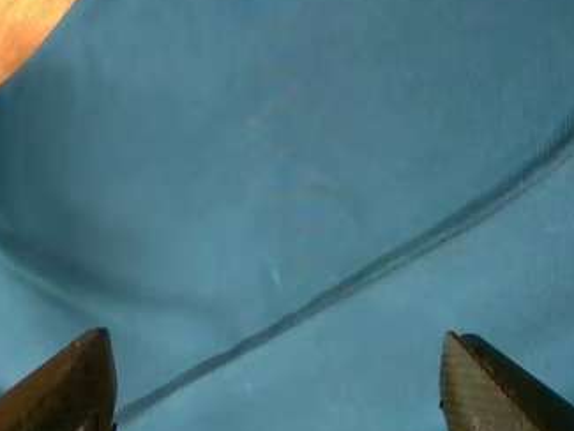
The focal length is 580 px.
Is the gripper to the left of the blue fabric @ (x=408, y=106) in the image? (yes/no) yes
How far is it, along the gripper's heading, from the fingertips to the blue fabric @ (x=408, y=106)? 182 mm
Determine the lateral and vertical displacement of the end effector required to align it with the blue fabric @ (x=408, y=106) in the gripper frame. right 54 mm, down 23 mm
